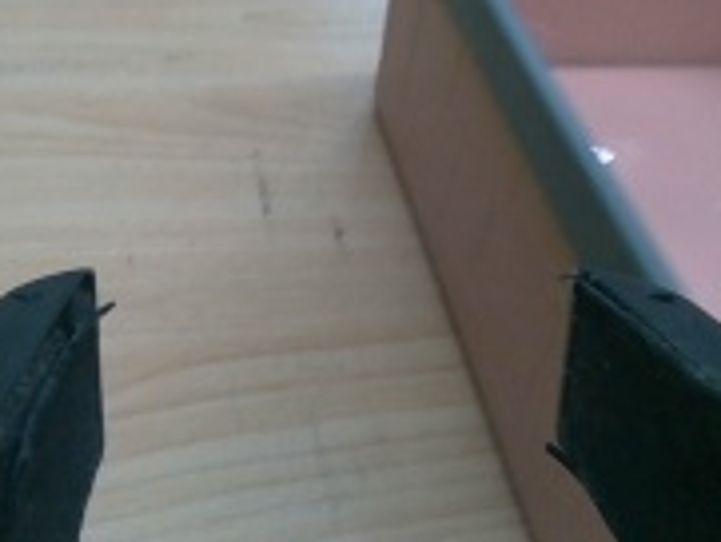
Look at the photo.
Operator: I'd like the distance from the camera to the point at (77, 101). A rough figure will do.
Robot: Around 29 cm.
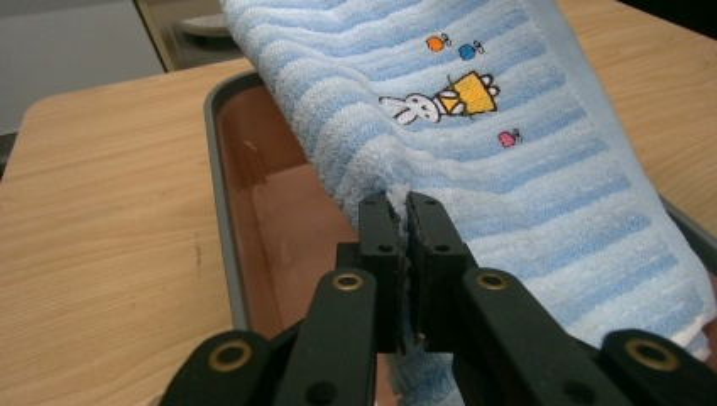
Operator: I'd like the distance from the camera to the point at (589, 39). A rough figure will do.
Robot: Around 47 cm.
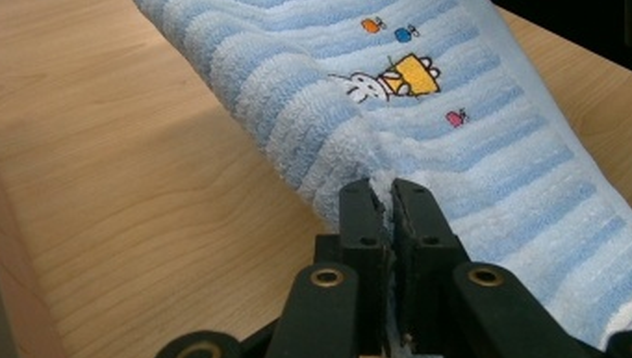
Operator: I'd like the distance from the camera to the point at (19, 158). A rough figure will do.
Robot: Around 24 cm.
